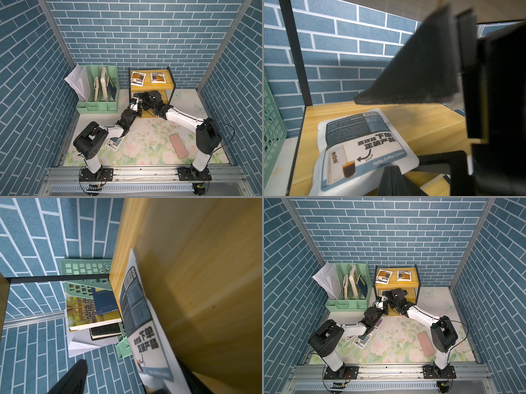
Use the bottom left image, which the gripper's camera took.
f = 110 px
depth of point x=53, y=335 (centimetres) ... 56.6
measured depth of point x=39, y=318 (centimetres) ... 55.5
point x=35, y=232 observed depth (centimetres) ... 27.5
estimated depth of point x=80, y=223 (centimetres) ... 30.1
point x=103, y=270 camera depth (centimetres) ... 39.1
